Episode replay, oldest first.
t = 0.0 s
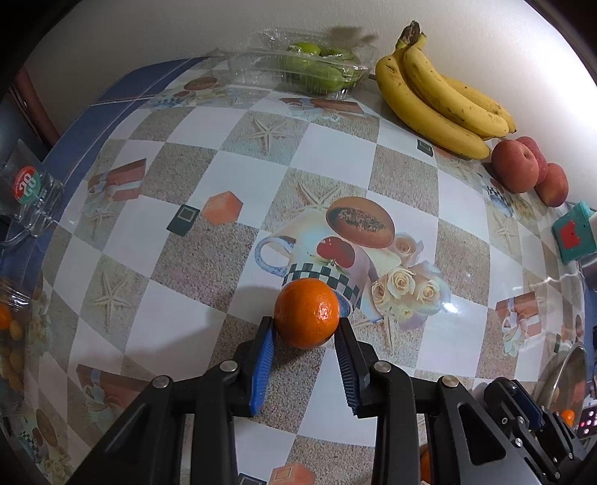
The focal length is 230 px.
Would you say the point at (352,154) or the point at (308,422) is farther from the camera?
The point at (352,154).
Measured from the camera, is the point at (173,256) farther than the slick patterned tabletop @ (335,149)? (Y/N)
N.
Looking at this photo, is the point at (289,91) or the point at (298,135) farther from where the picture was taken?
The point at (289,91).
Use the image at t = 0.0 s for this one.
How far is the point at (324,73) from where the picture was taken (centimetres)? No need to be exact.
19 centimeters.
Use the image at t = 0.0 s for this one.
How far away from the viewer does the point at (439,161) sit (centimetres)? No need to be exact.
19 centimeters.
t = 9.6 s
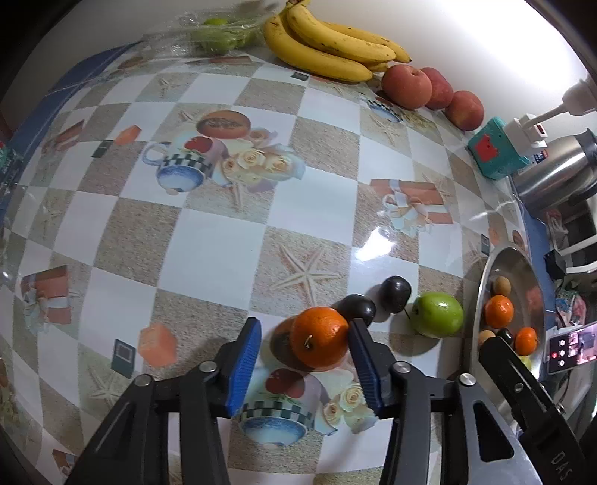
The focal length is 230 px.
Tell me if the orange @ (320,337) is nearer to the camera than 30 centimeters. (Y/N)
Y.
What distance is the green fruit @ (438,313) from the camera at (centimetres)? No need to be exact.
14 centimeters.
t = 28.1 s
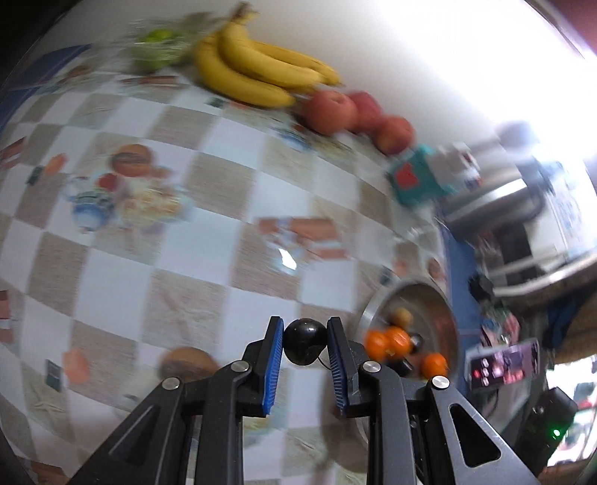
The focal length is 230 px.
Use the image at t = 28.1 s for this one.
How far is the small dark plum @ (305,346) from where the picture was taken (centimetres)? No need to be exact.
11 centimeters.
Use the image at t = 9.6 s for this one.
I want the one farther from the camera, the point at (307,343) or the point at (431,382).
The point at (307,343).
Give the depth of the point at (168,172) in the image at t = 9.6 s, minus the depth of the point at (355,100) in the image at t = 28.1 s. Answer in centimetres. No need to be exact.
-14 centimeters.
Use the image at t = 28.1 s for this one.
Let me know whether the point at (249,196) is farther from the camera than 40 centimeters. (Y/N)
N.
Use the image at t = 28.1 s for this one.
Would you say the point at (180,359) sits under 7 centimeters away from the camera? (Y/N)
N.
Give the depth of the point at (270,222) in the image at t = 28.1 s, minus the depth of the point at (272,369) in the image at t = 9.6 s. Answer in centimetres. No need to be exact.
8 centimeters.
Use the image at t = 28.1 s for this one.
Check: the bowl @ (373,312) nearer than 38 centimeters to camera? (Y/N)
Y.
